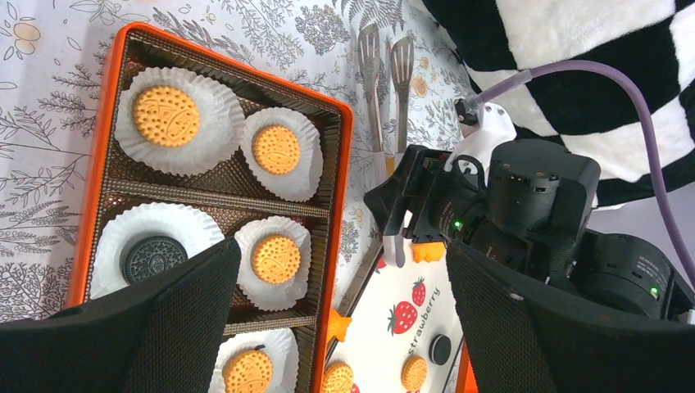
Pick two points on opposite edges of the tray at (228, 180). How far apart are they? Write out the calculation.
Physical size ≈ 20.2 cm
Edge pixels: (87, 185), (339, 226)
Size in pixels = √((339 − 87)² + (226 − 185)²) = 255 px
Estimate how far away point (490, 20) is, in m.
0.428
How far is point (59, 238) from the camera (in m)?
0.244
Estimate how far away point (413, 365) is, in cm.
49.8
